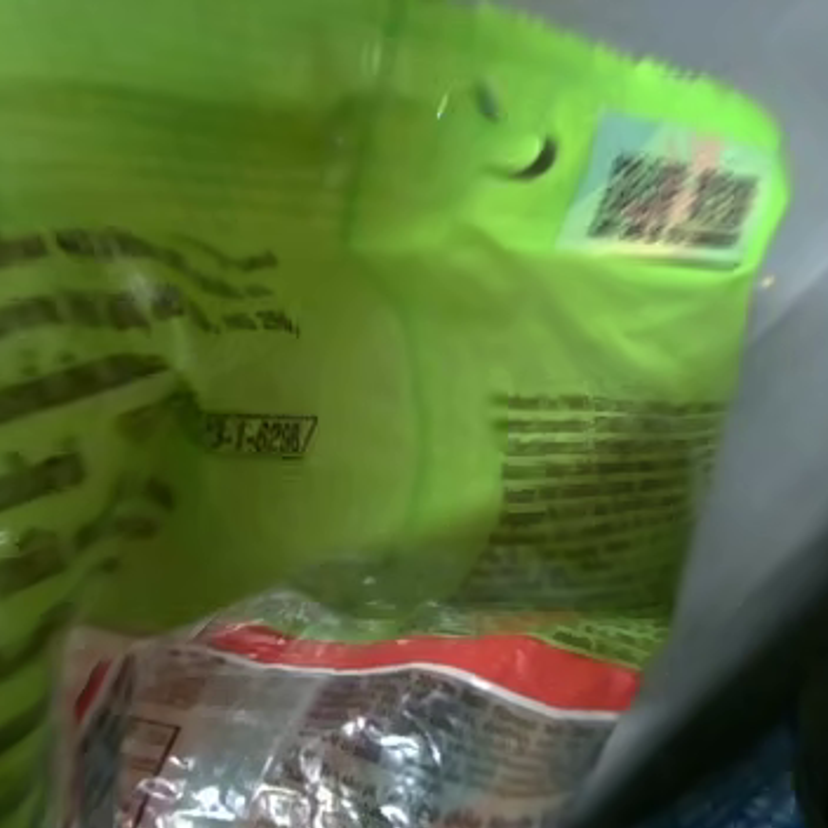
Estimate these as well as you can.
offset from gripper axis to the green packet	left by 2.5 centimetres and up by 3.4 centimetres
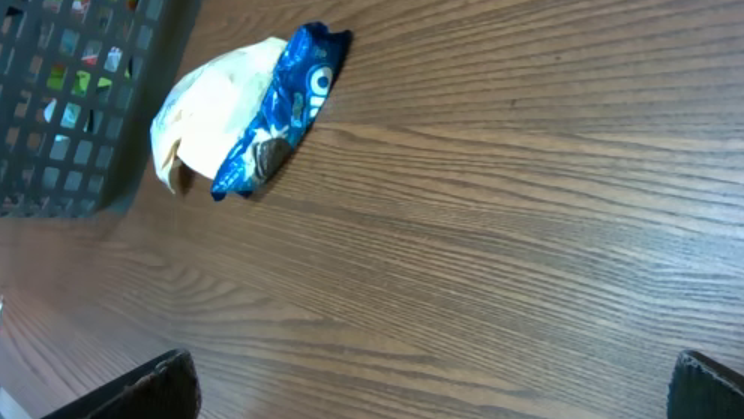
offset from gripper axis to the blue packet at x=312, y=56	left by 10.3 centimetres and up by 0.8 centimetres
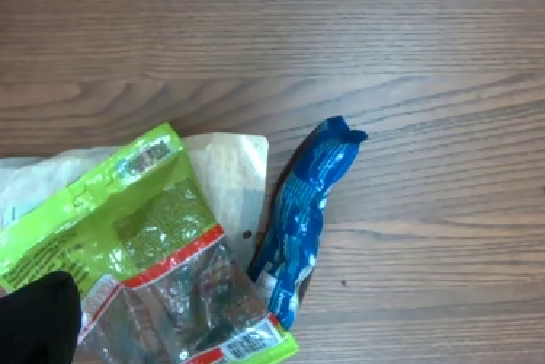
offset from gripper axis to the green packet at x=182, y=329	left by 9.4 centimetres and down by 18.7 centimetres
